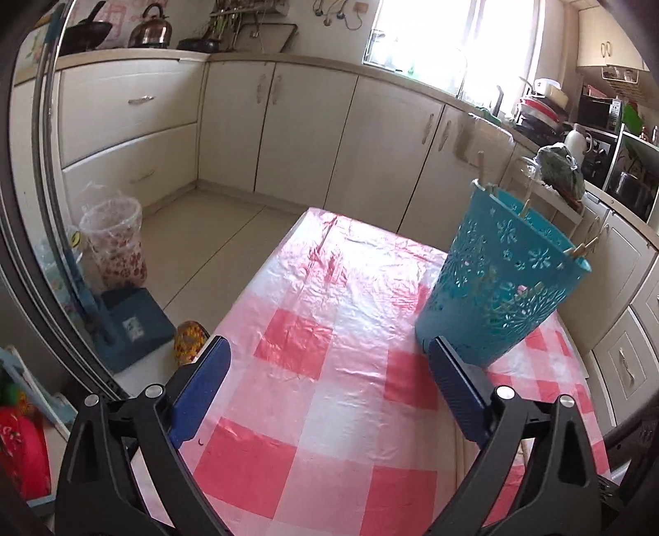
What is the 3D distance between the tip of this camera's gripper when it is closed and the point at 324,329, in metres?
0.096

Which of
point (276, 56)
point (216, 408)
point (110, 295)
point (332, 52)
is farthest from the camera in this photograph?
point (332, 52)

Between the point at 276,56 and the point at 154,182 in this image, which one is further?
the point at 154,182

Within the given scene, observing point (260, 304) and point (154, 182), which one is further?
point (154, 182)

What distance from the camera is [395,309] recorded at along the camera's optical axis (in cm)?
26.8

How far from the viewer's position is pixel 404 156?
0.972 metres

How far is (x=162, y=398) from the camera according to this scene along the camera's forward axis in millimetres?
60

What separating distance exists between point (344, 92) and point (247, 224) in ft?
2.375

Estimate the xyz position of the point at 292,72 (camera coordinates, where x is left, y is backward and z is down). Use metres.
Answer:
(0.150, -0.841, -0.832)

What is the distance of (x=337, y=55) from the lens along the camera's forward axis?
1138 mm

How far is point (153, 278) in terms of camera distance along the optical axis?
0.737 m

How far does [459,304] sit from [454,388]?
0.120 metres

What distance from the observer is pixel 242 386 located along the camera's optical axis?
0.161 metres

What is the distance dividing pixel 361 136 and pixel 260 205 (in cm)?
62.3

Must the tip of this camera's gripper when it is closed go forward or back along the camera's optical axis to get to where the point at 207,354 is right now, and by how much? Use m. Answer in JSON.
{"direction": "back", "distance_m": 0.039}

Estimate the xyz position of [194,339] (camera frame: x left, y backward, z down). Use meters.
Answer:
(0.312, -0.520, 0.168)

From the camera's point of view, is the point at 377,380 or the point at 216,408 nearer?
the point at 216,408

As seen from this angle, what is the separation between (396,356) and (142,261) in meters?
0.825

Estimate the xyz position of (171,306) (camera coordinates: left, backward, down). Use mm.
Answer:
(487, -678, 122)

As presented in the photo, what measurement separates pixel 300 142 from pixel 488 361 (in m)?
1.092

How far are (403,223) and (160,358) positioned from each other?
1108 mm

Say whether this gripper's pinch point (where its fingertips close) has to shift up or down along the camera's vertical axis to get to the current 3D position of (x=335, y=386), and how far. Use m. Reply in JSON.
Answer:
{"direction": "down", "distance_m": 0.057}

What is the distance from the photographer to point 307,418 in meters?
0.157

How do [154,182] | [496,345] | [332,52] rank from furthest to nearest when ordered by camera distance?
[332,52], [154,182], [496,345]

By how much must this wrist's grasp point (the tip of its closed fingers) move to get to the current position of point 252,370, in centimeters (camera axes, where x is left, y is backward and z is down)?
(5.6, -4.3, 4.2)

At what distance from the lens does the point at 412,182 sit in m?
1.023

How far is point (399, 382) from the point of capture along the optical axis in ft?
0.649
